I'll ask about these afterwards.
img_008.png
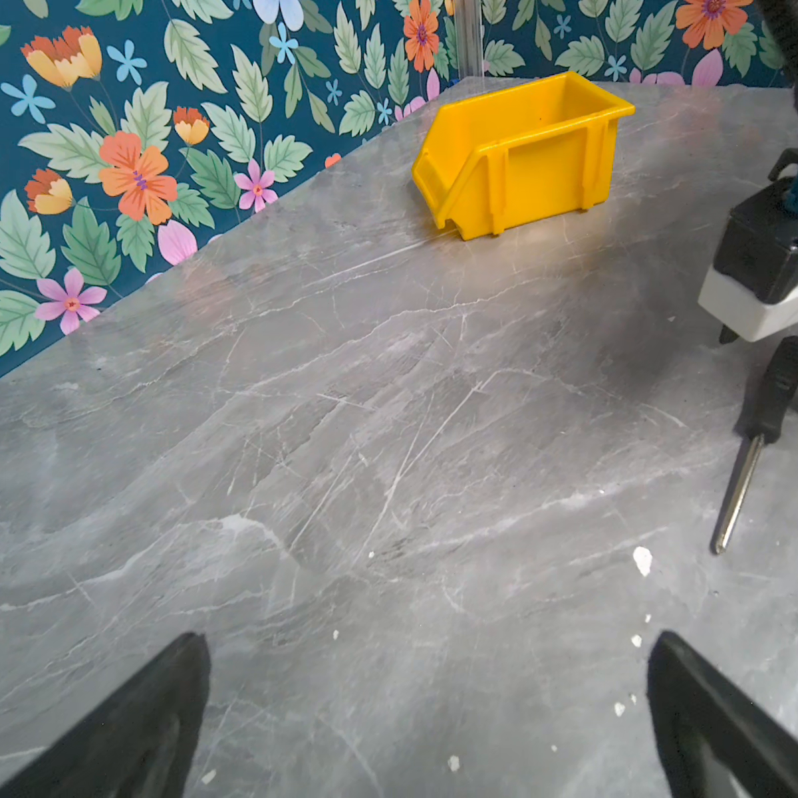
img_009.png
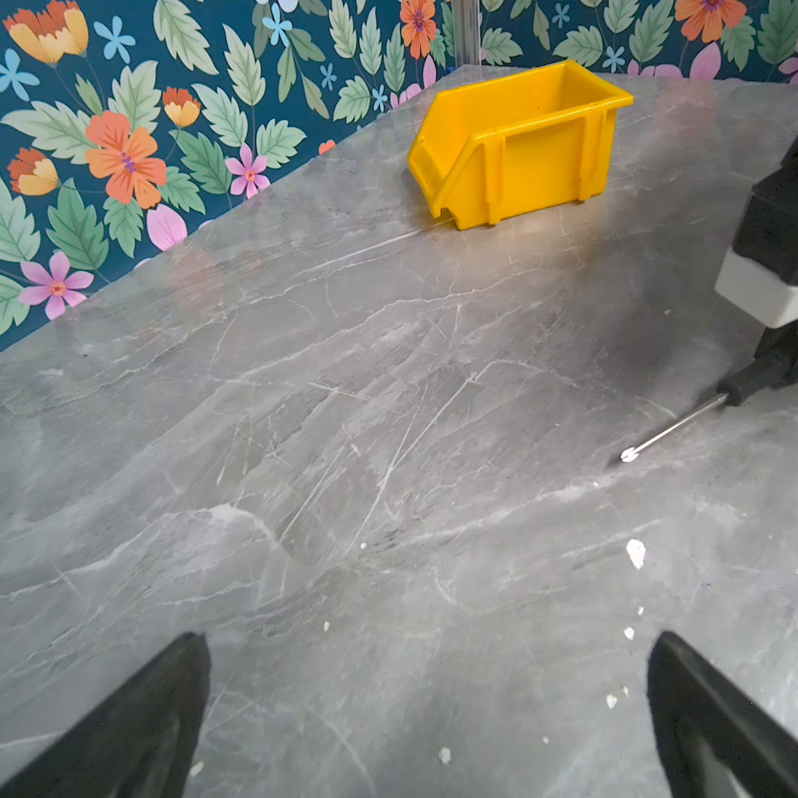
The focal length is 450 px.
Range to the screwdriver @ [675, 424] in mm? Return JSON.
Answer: {"estimate_mm": 259}
